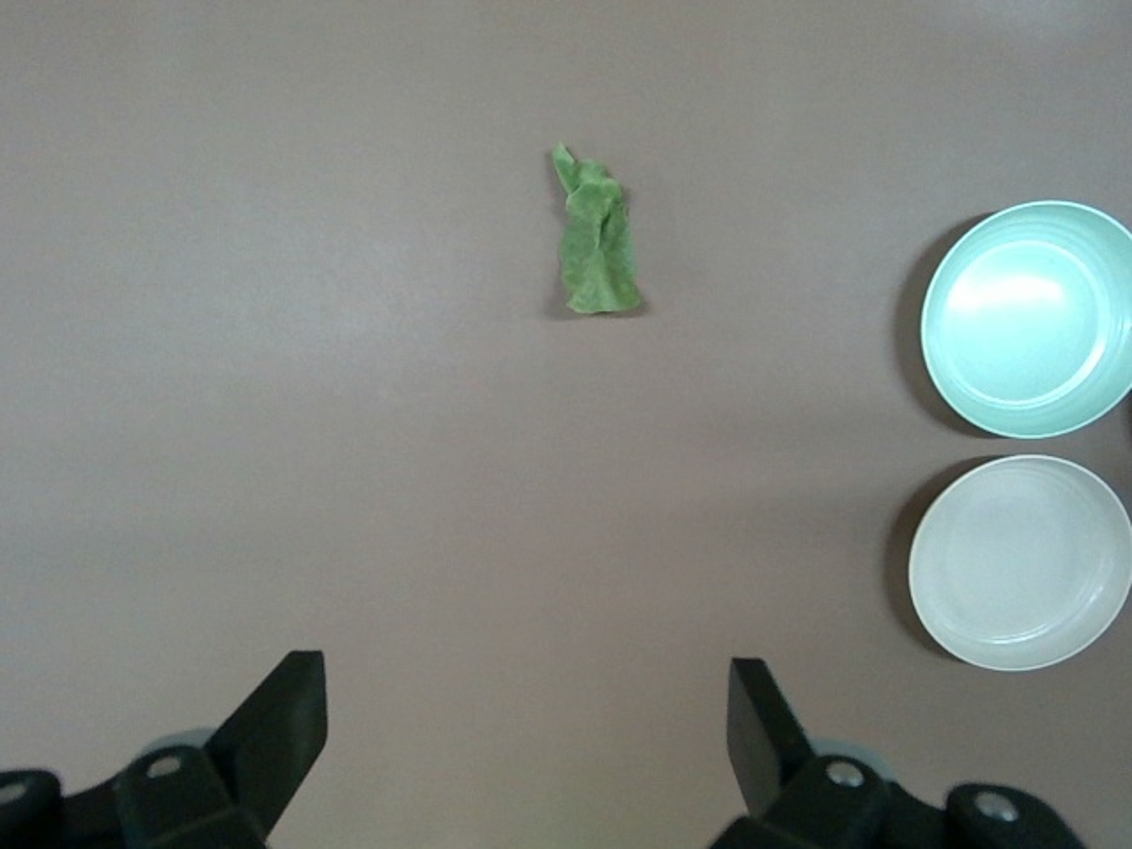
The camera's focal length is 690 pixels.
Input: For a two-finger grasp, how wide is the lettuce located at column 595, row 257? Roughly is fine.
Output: 0.06 m
